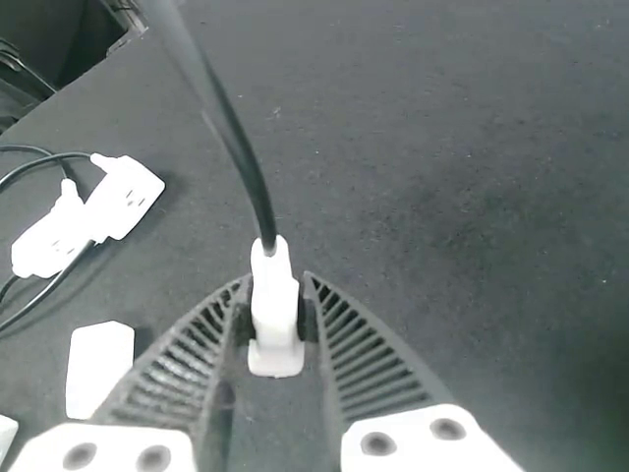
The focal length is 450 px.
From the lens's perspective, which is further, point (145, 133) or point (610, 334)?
point (145, 133)

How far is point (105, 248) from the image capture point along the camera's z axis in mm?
293

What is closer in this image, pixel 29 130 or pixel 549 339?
pixel 549 339

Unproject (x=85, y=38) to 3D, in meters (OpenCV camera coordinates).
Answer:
(-0.477, -0.408, 0.961)

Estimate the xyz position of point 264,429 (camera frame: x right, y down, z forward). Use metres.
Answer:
(-0.021, 0.097, 0.218)

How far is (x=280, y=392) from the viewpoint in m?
0.22

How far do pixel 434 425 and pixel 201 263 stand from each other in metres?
0.21

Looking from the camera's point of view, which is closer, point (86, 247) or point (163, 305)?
point (163, 305)

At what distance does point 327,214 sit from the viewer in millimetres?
253

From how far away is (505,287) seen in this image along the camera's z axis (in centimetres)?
21.0

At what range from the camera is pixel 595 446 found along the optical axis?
177 mm

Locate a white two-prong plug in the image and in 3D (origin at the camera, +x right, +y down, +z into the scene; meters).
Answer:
(272, 321), at (-0.010, 0.025, 0.123)

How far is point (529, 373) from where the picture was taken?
0.635ft

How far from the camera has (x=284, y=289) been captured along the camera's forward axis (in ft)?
0.41

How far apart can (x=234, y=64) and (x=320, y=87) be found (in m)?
0.07

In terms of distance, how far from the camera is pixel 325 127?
0.28 metres

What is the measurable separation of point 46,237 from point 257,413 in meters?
0.17

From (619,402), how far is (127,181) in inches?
10.90
